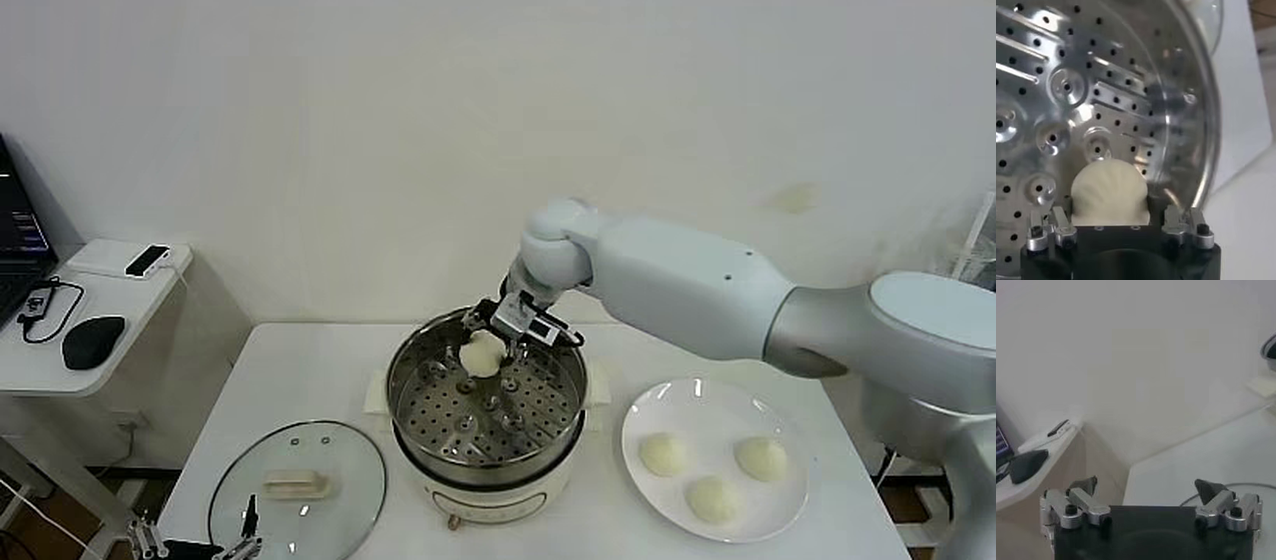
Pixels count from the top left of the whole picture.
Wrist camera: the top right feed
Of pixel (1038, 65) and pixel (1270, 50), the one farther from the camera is pixel (1270, 50).
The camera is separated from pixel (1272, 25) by 1343 mm.
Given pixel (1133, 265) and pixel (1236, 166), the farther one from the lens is pixel (1236, 166).
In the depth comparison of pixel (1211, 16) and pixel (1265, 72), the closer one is pixel (1211, 16).
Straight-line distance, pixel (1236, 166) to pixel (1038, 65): 544 mm.
